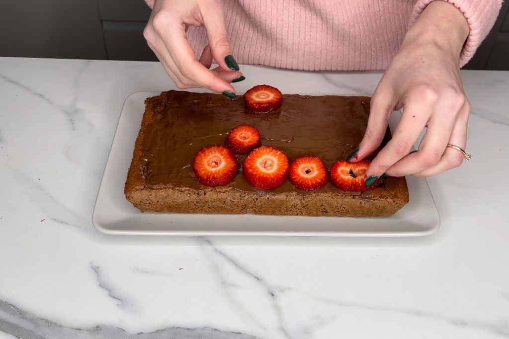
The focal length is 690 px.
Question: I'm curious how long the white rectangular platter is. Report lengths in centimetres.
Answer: 30.6 centimetres

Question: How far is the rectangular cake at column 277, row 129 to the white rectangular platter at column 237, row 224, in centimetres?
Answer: 11.2 centimetres

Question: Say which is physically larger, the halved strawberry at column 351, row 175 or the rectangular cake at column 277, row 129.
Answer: The rectangular cake

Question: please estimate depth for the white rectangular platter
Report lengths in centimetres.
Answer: 62.7 centimetres

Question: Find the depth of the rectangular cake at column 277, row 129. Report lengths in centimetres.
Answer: 68.4 centimetres

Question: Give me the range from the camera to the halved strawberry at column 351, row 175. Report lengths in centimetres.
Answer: 63.0 centimetres

